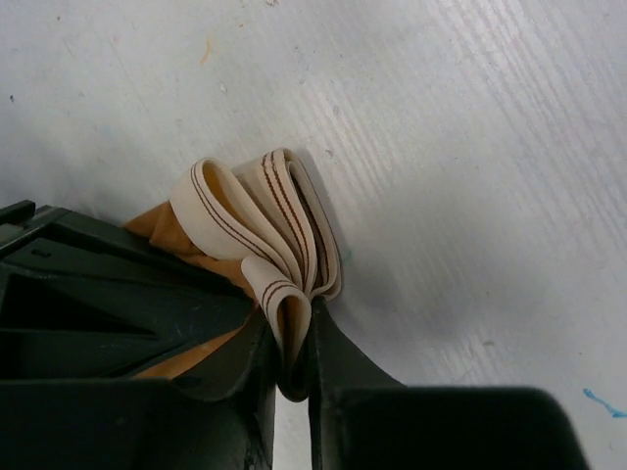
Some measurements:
Q1. Can you tell if the cream waistband seen at (x=283, y=210) is more than 8 cm away from the camera? True or false?
A1. True

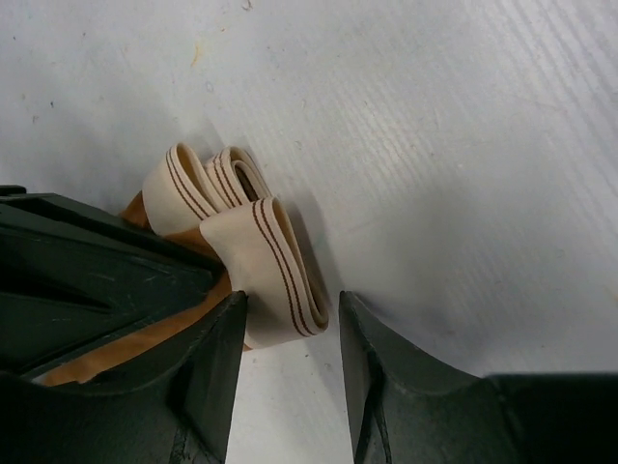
Q2. Can you tell if pixel (x=61, y=290) is more than 20 cm away from the camera? True or false?
A2. False

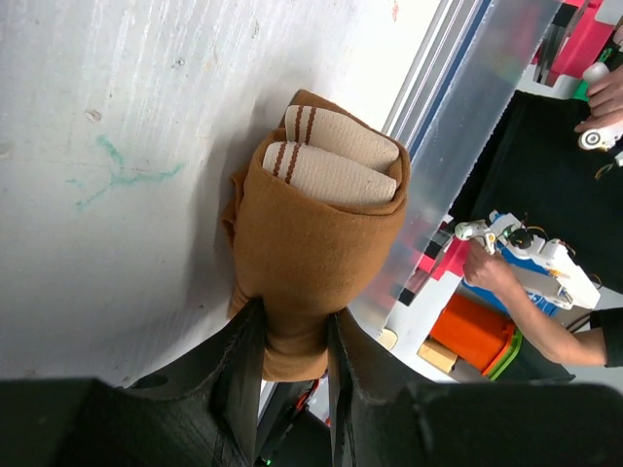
Q3. Can you tell if the rust-orange briefs seen at (x=311, y=244) is more than 7 cm away from the camera? True or false?
A3. True

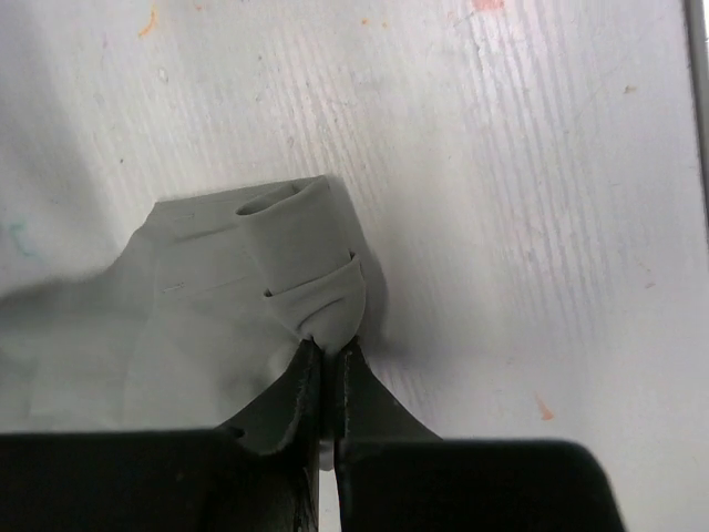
Q4. Can you tell if pixel (x=306, y=350) is more than 5.2 cm away from the camera? True or false?
A4. True

